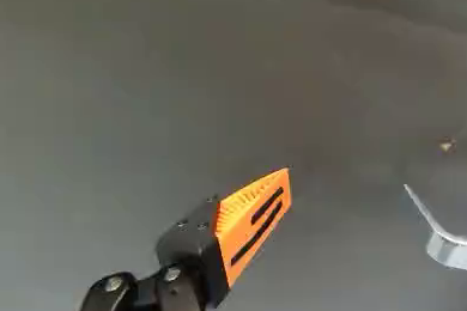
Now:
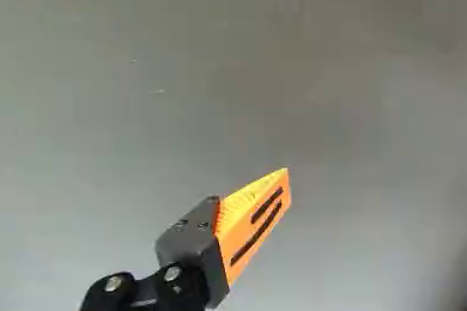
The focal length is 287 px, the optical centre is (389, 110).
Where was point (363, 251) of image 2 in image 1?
out of view
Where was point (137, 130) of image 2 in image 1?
hidden
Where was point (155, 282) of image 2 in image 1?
on the gripper
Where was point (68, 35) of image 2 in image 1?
[184, 208]
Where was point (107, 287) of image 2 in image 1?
on the gripper
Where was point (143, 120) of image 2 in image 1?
hidden
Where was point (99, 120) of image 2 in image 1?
hidden
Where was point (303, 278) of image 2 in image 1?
out of view
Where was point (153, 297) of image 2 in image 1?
on the gripper
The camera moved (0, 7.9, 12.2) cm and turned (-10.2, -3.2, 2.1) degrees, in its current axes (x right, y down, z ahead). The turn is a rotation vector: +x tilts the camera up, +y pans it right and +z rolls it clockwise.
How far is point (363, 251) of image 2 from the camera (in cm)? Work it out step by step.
In image 1: out of view, so can't triangulate
Estimated depth ≈ 25.8 cm
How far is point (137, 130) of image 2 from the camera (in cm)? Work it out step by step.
In image 1: hidden, so can't triangulate
Estimated depth ≈ 16.9 cm
